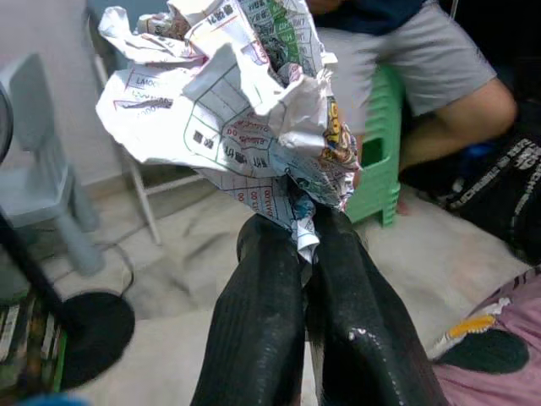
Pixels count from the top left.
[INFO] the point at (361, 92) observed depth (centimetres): 72.2
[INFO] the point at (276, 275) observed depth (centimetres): 6.3
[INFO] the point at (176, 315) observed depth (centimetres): 95.3
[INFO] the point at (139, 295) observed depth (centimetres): 100.8
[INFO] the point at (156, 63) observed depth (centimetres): 7.7
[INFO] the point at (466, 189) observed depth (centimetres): 105.8
